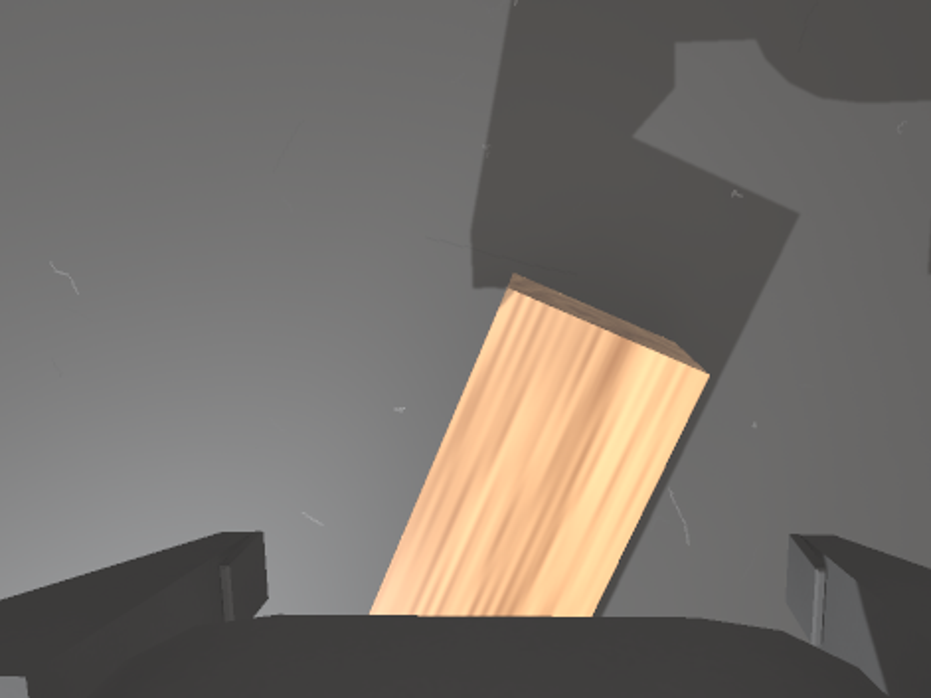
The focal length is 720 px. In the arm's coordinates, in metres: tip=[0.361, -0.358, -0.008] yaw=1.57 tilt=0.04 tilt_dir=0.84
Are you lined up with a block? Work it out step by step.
Block: pixel (542, 463)
Spot straight below the gripper: (526, 511)
Gap right in the image ~ 0.004 m
Gap up in the image ~ 0.012 m
Image right, in the arm's axes = (cos(yaw), sin(yaw)) = (cos(1.57), sin(1.57)) = (0.001, 1.000)
Image up, in the arm's axes = (-sin(yaw), cos(yaw)) = (-1.000, 0.001)
Move = gap right * image right + gap up * image up = 0.004 * (0.001, 1.000) + 0.012 * (-1.000, 0.001) = (-0.012, 0.004) m
Target = tip + move = (0.361, -0.358) + (-0.012, 0.004) = (0.349, -0.354) m
Length of the move = sqrt((-0.012)**2 + 0.004**2) = 0.013 m
Lined up (within 0.02 m)? 0.013 < 0.02, so yes
